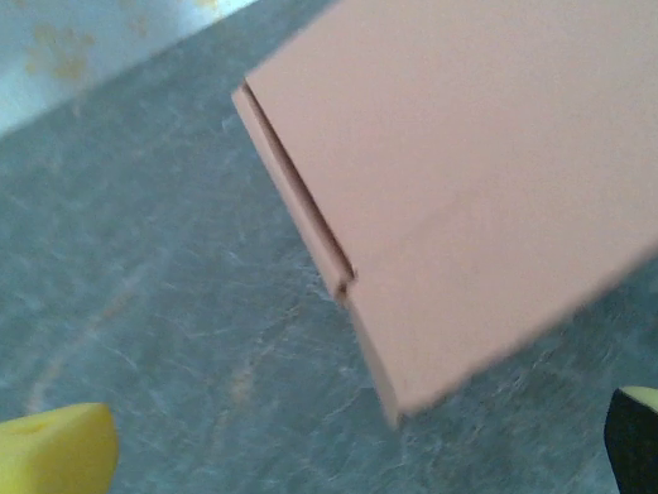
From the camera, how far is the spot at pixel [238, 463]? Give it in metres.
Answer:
0.226 metres
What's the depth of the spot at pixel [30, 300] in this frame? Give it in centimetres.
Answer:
31.2 centimetres
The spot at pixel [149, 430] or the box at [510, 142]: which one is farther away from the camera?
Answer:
the spot at pixel [149, 430]
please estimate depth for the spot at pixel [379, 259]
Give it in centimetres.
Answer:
13.5 centimetres
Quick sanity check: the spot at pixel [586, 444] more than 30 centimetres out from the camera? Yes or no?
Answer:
no
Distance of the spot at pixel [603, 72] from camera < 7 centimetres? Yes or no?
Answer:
no
